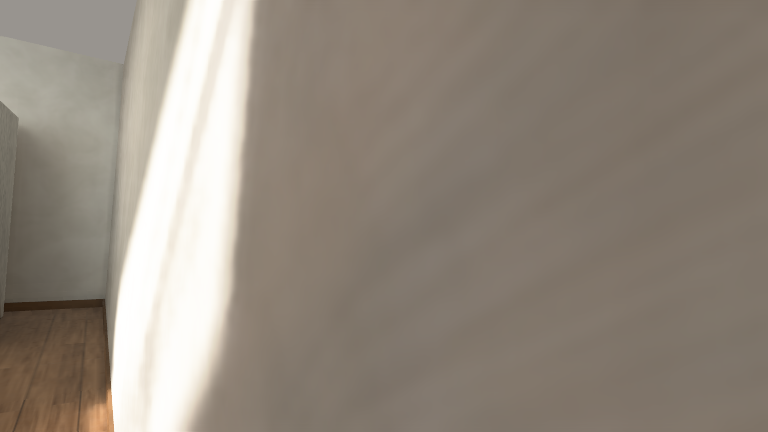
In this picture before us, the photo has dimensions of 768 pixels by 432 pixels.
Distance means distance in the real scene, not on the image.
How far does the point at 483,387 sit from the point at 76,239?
550.6cm

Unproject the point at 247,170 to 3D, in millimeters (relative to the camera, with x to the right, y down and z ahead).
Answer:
(-166, -55, 503)

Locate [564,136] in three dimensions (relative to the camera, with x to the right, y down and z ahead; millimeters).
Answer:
(70, -31, 161)

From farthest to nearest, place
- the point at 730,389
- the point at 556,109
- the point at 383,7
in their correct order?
1. the point at 383,7
2. the point at 556,109
3. the point at 730,389

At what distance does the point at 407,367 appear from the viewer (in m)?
0.230

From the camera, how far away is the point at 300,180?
0.369 meters

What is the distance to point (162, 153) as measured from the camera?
3.962ft

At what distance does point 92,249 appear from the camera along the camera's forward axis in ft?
15.099

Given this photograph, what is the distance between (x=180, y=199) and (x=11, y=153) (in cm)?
428.7

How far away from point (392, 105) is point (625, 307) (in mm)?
173

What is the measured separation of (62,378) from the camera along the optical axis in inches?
111.34

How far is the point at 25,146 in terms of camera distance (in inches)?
166.98

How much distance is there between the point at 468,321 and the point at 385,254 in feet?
0.247

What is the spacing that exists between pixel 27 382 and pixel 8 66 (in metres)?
3.265

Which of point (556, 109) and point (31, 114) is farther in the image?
point (31, 114)

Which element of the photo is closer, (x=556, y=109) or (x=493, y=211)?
(x=556, y=109)

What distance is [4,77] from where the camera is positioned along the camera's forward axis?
13.539 ft

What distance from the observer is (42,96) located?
14.102ft

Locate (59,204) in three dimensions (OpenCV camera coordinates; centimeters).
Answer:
(-345.9, -12.3, 441.9)

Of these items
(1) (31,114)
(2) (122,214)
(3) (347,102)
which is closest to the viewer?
(3) (347,102)

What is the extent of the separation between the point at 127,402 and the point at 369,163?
71.56 inches

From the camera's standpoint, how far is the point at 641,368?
134mm

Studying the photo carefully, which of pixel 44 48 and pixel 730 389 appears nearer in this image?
pixel 730 389
